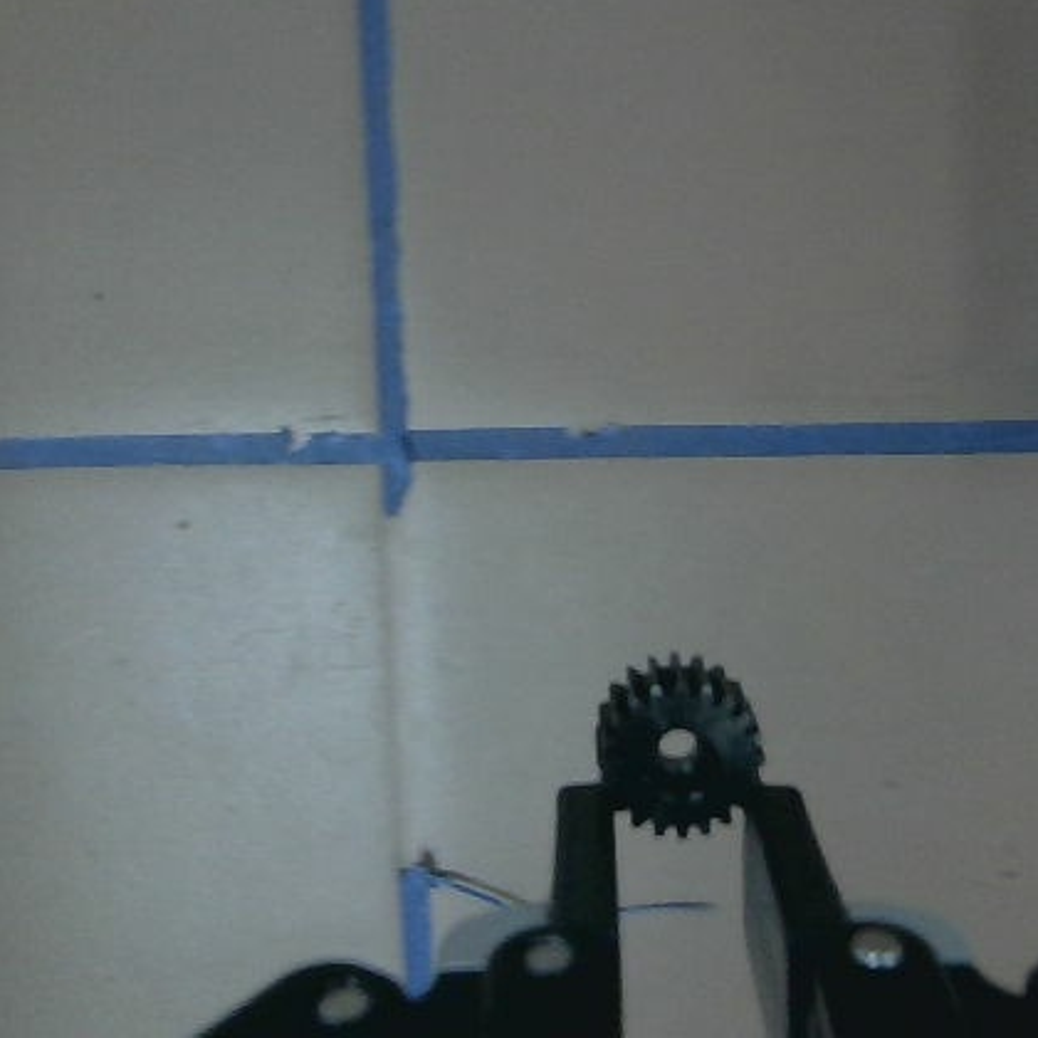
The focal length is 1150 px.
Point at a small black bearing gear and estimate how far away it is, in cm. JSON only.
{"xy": [678, 730], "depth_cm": 15.3}
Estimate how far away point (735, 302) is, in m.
0.353
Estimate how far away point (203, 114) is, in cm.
35.7
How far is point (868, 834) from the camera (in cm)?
36.8
